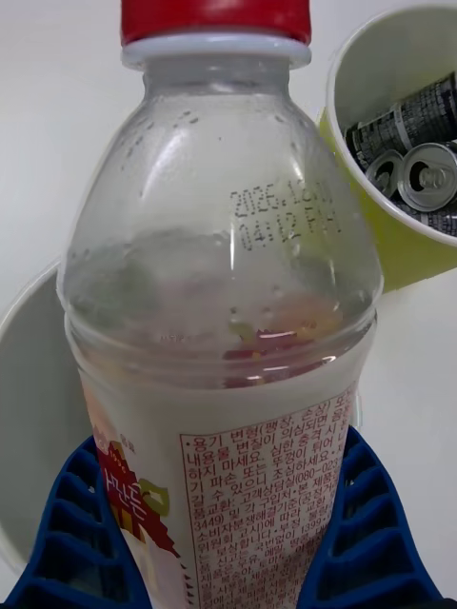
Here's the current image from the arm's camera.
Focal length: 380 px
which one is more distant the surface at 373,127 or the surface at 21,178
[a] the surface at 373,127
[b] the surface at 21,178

[b]

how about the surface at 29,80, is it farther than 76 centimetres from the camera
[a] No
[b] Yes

[a]

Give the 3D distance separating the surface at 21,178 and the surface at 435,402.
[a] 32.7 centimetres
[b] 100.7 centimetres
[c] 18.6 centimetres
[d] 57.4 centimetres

[d]

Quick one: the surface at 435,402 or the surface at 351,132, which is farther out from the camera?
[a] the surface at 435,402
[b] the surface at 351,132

[a]

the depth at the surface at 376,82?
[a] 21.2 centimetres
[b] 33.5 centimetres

[b]

